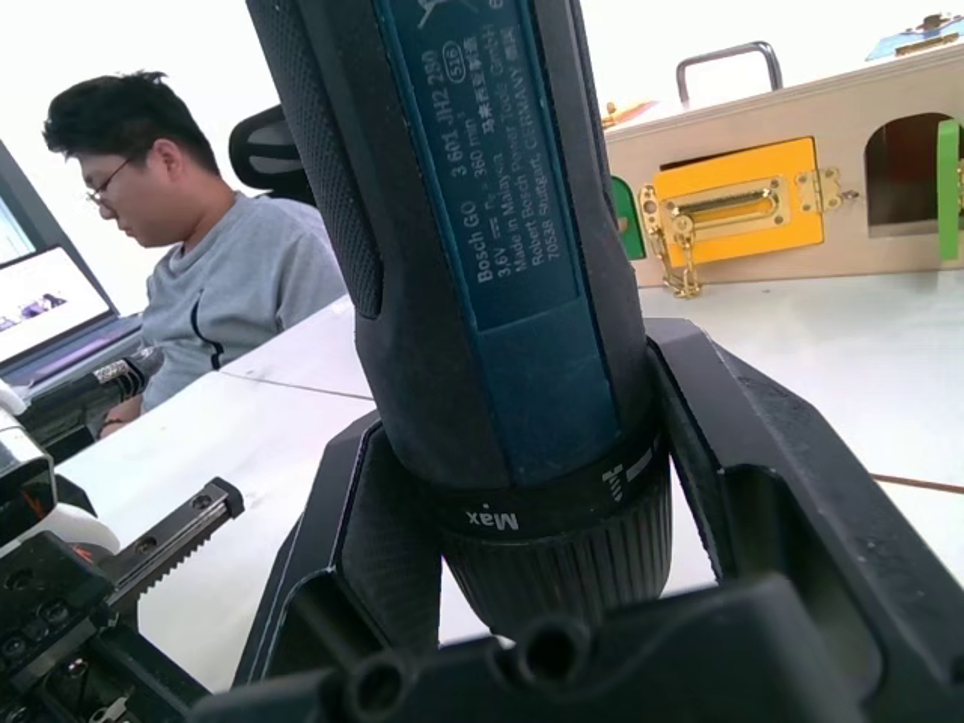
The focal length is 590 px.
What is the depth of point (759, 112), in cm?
36.0
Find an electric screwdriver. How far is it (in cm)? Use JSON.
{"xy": [443, 116], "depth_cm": 5.7}
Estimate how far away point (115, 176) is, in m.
0.90
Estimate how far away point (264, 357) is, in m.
0.67
